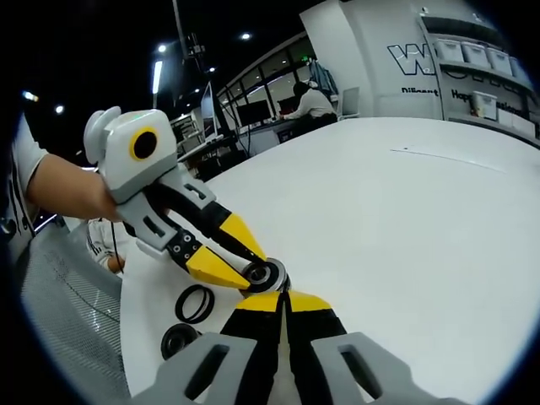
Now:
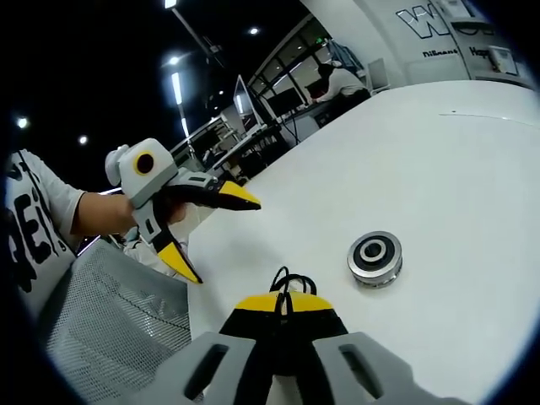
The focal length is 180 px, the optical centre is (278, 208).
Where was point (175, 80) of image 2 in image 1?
[157, 69]
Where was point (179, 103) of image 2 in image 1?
[154, 92]
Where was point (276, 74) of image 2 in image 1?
[254, 83]
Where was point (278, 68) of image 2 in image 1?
[258, 78]
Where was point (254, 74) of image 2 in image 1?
[233, 79]
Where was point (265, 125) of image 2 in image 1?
[221, 135]
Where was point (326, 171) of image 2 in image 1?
[261, 193]
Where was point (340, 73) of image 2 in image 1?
[313, 94]
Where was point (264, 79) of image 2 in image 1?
[241, 86]
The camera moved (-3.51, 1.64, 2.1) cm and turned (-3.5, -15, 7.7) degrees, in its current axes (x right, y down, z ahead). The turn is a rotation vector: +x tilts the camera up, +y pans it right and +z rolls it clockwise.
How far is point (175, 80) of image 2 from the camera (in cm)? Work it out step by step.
In image 1: (157, 69)
Lens distortion: too large to triangulate
Depth ≈ 179.7 cm
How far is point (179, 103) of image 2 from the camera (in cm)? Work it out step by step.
In image 1: (154, 92)
Lens distortion: too large to triangulate
Depth ≈ 250.8 cm
